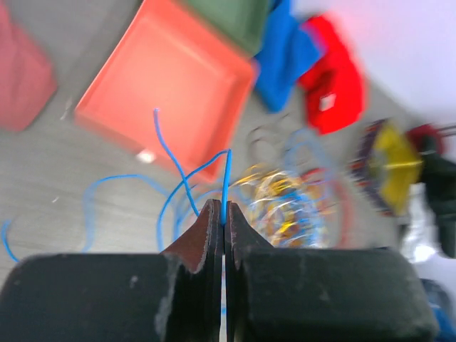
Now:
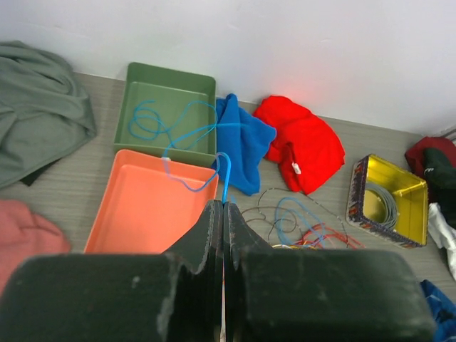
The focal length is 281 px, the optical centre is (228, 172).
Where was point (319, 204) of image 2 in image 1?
[327, 149]
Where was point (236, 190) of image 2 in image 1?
[258, 102]
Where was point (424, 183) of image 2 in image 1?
[417, 163]
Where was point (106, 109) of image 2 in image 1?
out of view
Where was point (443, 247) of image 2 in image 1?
[406, 224]
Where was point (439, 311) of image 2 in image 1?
hidden
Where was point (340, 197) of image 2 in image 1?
[345, 149]
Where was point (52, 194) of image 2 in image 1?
[41, 12]
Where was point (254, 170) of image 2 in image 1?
[286, 87]
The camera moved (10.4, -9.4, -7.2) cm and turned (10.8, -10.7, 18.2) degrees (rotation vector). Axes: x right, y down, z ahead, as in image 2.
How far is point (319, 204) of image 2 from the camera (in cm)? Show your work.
Same point in image 1: (327, 149)
Lens distortion: small
With the camera's turn undone = (327, 149) rotated by (-10.8, 10.7, -18.2) degrees = (384, 161)
Disparity in x = 384 - 319 = 65 px
Pixels from centre = 384 - 228 = 156 px
Depth = (focal length * move right - pixels from centre * move ahead) / disparity = (281 * 10.4 - 156 * (-7.2)) / 65 = (2922.4 - (-1123.2)) / 65 = 4045.6 / 65 = 62.2 cm
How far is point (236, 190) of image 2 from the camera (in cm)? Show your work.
Same point in image 1: (258, 102)
Lens distortion: small
With the camera's turn undone = (258, 102) rotated by (-10.8, 10.7, -18.2) degrees = (295, 140)
Disparity in x = 295 - 236 = 59 px
Pixels from centre = 295 - 228 = 67 px
Depth = (focal length * move right - pixels from centre * move ahead) / disparity = (281 * 10.4 - 67 * (-7.2)) / 59 = (2922.4 - (-482.4)) / 59 = 3404.8 / 59 = 57.7 cm
